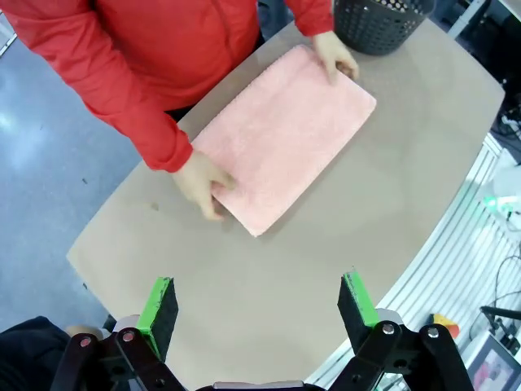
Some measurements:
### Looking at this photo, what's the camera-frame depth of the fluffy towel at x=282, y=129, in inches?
24.1 in.

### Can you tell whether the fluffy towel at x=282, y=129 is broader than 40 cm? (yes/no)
No.

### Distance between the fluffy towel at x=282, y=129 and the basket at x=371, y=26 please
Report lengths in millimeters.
316 mm.

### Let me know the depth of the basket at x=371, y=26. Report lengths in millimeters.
543 mm.

